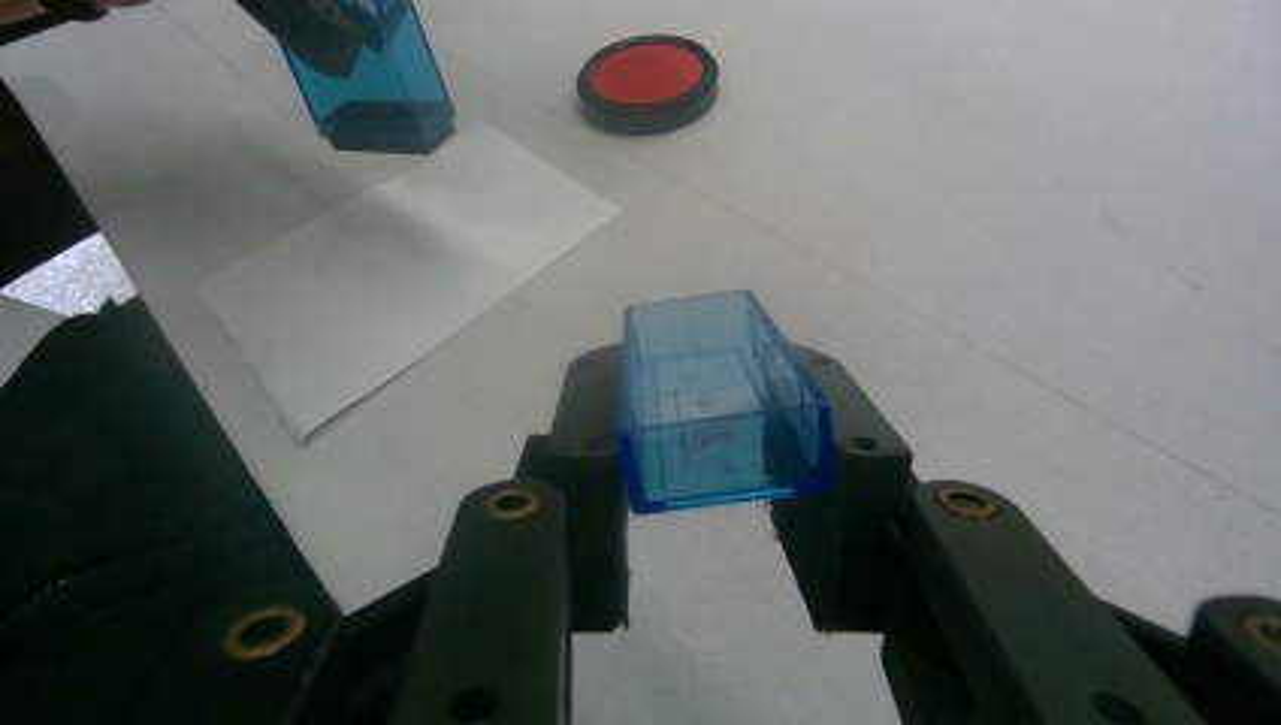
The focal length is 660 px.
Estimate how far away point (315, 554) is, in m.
0.201
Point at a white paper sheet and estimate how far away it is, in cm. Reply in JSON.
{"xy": [345, 300], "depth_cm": 26.4}
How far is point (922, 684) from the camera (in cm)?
6.8
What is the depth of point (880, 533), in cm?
7.6
